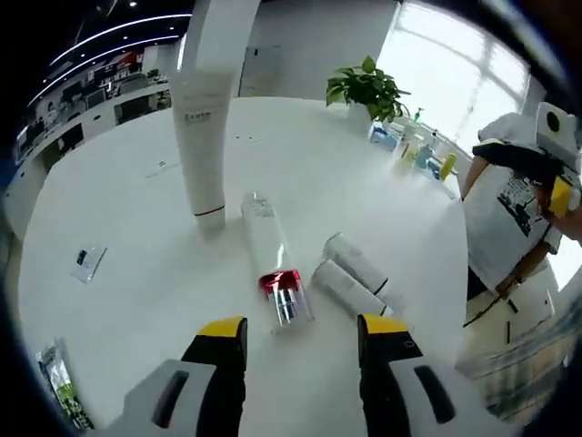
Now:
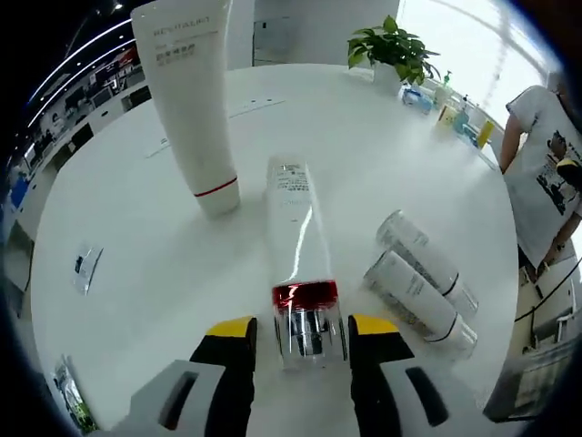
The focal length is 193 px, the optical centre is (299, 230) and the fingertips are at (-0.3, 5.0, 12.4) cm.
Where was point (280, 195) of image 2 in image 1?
[255, 220]
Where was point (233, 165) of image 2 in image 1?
[223, 195]
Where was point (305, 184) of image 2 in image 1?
[271, 213]
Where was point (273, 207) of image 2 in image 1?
[250, 227]
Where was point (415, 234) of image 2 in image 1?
[349, 249]
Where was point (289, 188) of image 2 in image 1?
[261, 216]
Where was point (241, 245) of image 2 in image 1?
[227, 255]
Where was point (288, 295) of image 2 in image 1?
[274, 279]
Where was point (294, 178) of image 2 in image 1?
[263, 209]
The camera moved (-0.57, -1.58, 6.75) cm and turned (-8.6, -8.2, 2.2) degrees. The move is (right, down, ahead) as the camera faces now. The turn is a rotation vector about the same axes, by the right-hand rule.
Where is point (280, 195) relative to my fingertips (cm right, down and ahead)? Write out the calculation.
Match in image 1: (255, 220)
Lens distortion: small
With the camera's turn undone = (255, 220) rotated by (8.6, 8.2, -2.2) degrees = (282, 192)
Shift in y = 192 − 195 = -3 px, too small to triangulate
Estimated depth ≈ 13.8 cm
Right of the camera = (x − centre x) × depth ÷ focal length = (280 − 299) × 13.8 ÷ 193 = -1.4 cm
Down from the camera = (y − centre y) × depth ÷ focal length = (195 − 230) × 13.8 ÷ 193 = -2.5 cm
From the fingertips = (right, down, depth) − fingertips = (-1.4, -2.5, 13.8) − (-0.3, 5.0, 12.4) = (-1.1, -7.5, 1.4) cm
Is that point where the fingertips would close? no
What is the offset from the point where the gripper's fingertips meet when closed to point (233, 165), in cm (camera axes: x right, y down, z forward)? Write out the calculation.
Match in image 1: (223, 195)
Lens distortion: small
With the camera's turn undone = (223, 195) rotated by (8.6, 8.2, -2.2) degrees = (249, 169)
Shift in x = 249 − 233 = 16 px
Pixels from centre = 249 − 299 = -50 px
Depth = (focal length × move right − pixels from centre × move ahead) ÷ shift = (193 × (-0.57) − (-50) × 6.75) ÷ 16 = (-110.01 − (-337.5)) ÷ 16 = 227.49 ÷ 16 = 14.2 cm
Right of the camera ≈ -5.3 cm
Down from the camera ≈ -5.2 cm
From the fingertips = (right, down, depth) − fingertips = (-5.3, -5.2, 14.2) − (-0.3, 5.0, 12.4) = (-5.0, -10.2, 1.8) cm
Is that point where the fingertips would close? no
